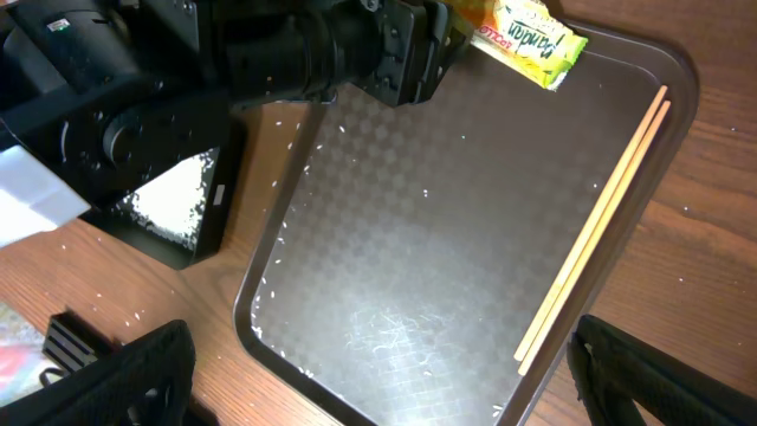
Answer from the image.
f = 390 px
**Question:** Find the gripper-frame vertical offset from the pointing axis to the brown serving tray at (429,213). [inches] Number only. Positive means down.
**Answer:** 3

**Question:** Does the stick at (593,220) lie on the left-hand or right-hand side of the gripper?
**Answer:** right

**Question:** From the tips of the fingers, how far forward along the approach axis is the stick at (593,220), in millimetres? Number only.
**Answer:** 203

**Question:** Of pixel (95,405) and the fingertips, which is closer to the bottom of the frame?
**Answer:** pixel (95,405)

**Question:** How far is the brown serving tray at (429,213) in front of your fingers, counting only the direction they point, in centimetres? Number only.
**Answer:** 25

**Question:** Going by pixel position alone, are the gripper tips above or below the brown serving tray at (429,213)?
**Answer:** below

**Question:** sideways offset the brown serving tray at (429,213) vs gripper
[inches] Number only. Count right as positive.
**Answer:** 2

